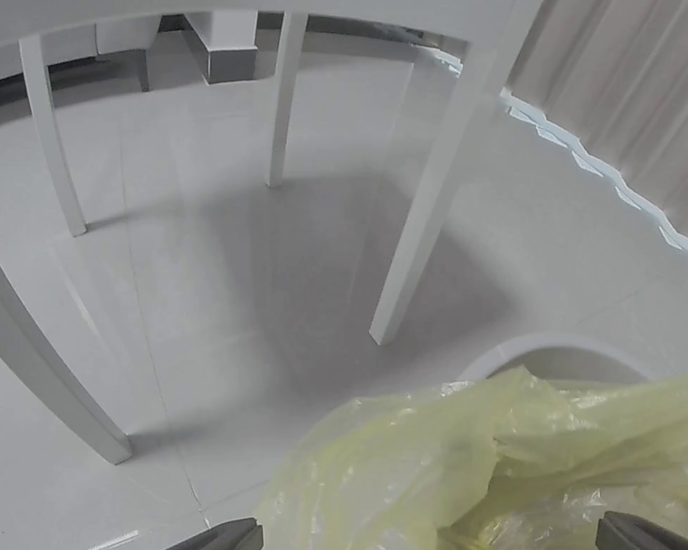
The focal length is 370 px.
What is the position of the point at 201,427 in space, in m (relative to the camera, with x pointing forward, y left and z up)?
(0.359, 0.154, -0.153)

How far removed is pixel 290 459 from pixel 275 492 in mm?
38

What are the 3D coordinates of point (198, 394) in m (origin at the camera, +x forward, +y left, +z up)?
(0.385, 0.164, -0.126)

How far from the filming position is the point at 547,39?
125.3cm

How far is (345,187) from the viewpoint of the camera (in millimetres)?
715

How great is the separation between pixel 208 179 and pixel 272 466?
1.703 feet

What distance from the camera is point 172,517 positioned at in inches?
11.45

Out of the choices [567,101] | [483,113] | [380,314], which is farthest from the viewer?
[567,101]

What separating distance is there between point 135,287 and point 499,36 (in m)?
0.491

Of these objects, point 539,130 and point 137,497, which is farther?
point 539,130

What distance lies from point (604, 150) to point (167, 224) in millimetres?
1443

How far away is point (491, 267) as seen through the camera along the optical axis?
2.040 feet

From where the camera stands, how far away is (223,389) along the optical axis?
39.5 cm

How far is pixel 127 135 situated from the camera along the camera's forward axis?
752 millimetres

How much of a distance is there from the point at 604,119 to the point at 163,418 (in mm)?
1578

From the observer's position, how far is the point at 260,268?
53.0cm

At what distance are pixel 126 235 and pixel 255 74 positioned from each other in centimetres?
77.6

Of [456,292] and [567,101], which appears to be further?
[567,101]

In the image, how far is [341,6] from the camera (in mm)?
168

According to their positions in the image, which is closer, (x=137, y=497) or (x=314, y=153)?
(x=137, y=497)

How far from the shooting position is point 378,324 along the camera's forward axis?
1.470 feet

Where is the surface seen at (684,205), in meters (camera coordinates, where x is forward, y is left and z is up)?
(0.933, -1.137, 0.298)

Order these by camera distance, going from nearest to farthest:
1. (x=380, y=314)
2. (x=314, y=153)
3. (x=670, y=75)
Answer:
(x=380, y=314) → (x=314, y=153) → (x=670, y=75)
